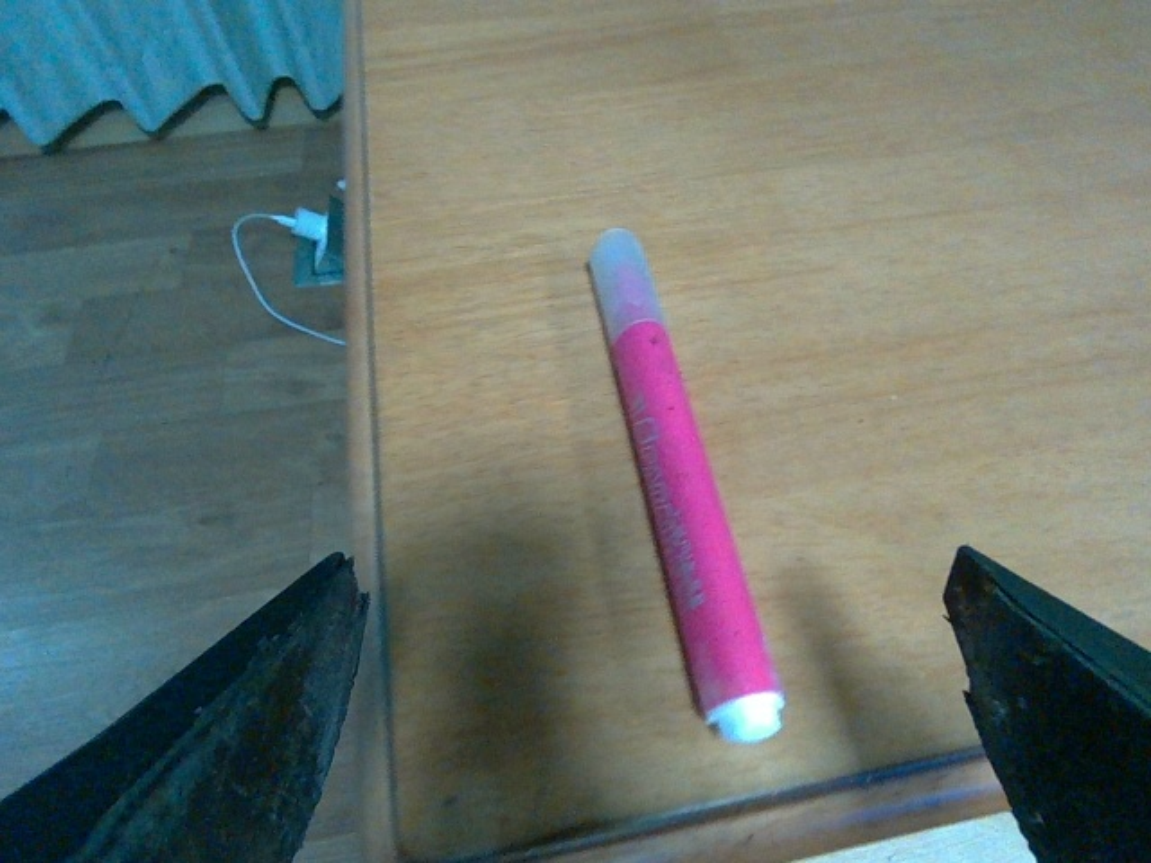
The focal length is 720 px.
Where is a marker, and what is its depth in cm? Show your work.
Position in the image: (682, 486)
Edges: (644, 498), (713, 477)
Apparent size = √((713 − 644)² + (498 − 477)²) = 72 px
Real size ≈ 1.6 cm
Distance from the camera = focal length × real size ÷ apparent size = 720 × 1.6 ÷ 72 = 16.0 cm
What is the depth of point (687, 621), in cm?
14.3
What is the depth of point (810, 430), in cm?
17.6
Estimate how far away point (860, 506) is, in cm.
16.4
